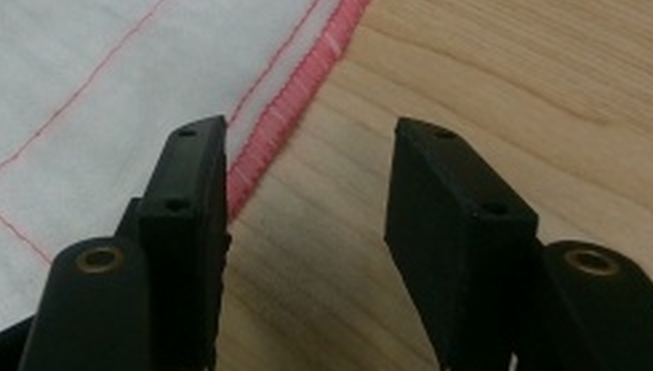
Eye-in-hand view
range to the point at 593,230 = 12.9cm
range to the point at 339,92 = 13.7cm
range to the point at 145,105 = 12.5cm
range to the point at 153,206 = 7.1cm
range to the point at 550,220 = 12.9cm
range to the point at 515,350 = 7.6cm
